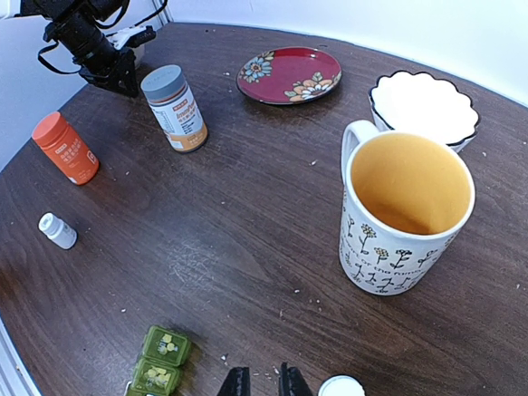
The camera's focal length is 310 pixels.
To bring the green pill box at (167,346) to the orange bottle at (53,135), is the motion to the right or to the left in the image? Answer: left
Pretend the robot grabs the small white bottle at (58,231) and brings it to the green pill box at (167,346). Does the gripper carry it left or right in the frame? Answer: right
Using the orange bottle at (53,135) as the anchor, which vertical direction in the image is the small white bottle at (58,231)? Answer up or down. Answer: down
